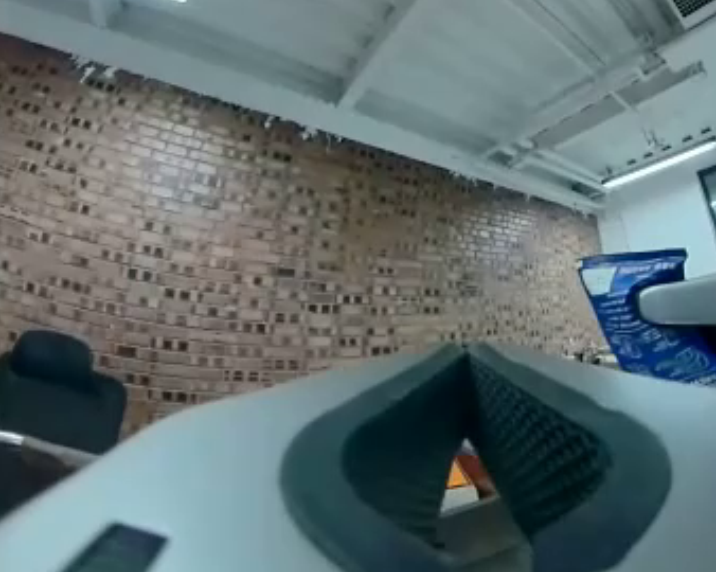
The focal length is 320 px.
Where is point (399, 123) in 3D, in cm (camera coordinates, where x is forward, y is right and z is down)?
(329.5, 39.3, -181.1)

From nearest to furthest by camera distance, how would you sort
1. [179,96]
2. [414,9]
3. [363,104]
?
[414,9] < [179,96] < [363,104]

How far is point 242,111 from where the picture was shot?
2.487m

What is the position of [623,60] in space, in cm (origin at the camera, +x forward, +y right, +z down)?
(168.0, 232.9, -194.4)

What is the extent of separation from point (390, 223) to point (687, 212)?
15.423ft

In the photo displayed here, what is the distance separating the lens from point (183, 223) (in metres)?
2.252

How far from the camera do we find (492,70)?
2.343m

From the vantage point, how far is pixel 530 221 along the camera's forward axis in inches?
146.94

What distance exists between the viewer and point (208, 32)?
7.665 ft

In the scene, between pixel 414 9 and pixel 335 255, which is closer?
pixel 414 9

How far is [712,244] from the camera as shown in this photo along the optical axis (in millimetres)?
2872

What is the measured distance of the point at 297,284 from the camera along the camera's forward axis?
248.5 centimetres

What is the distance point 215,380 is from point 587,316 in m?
4.393

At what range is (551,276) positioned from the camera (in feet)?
12.086

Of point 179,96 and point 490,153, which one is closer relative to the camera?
point 179,96

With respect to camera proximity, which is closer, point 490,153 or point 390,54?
point 390,54

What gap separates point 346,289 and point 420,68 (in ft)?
6.920

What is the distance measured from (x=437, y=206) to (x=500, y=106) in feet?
4.469

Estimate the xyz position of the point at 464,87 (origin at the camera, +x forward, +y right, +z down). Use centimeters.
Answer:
(262.9, 98.8, -195.9)

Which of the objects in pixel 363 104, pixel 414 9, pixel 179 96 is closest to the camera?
pixel 414 9

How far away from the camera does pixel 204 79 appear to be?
2.364m

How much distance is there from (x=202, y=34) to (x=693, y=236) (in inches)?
268.35

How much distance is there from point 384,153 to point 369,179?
14.38 inches
